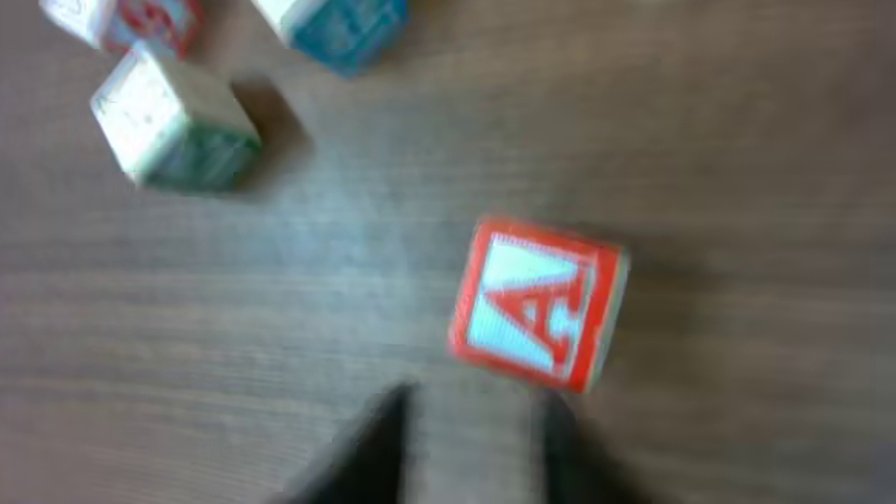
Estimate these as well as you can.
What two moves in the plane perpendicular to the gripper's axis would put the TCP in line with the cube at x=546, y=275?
Right 14 millimeters and up 20 millimeters.
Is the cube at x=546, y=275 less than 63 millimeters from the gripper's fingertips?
Yes.
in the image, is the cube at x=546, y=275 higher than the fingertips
Yes.
